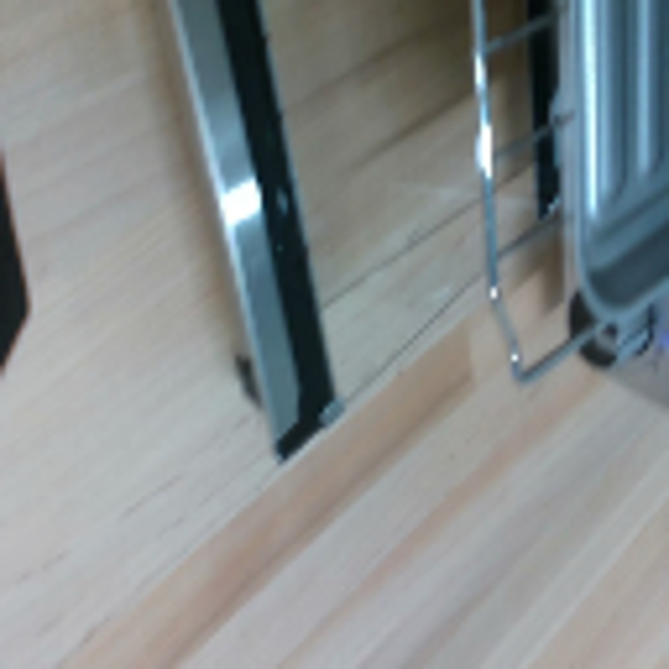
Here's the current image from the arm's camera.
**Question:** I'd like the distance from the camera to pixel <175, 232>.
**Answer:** Around 9.7 inches

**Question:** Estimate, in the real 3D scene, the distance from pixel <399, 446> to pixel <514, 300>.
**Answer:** Around 3.6 inches

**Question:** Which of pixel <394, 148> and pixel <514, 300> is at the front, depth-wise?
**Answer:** Pixel <394, 148>

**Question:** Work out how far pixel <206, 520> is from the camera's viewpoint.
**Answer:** Around 11.0 inches

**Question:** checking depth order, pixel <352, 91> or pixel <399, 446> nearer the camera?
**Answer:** Pixel <352, 91>

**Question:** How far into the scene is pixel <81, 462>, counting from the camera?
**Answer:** Around 9.6 inches

